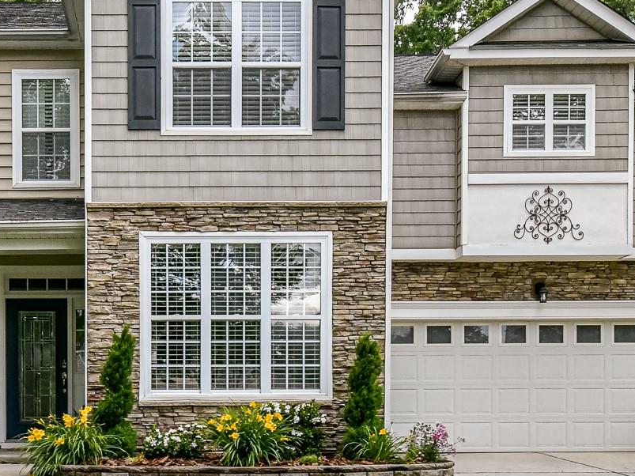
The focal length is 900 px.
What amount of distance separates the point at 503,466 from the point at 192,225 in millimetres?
5061

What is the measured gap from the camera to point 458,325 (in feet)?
44.2

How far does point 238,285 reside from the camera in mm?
10947

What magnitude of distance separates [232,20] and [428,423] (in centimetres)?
652

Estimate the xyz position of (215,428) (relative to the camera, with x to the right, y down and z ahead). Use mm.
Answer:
(-1200, 2189, 10534)

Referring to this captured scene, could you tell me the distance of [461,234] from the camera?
1301 cm

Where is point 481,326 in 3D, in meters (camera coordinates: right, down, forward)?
(2.36, 1.27, 13.52)

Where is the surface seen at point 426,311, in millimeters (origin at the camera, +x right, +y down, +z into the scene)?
(1545, 1032, 13340)

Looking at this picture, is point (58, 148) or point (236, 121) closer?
point (236, 121)

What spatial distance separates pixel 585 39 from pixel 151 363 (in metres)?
7.48

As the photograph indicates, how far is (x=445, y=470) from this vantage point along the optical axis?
10040 millimetres

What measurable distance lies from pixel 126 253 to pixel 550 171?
602 centimetres

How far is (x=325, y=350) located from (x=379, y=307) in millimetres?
833

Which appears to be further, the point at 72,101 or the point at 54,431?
the point at 72,101

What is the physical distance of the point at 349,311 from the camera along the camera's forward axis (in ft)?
36.4

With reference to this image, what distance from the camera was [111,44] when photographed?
10.7 m

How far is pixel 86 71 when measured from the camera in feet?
35.2

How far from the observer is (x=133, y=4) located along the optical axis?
10652mm

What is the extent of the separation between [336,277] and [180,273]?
1.89 metres

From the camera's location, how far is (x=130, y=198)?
10.8 meters
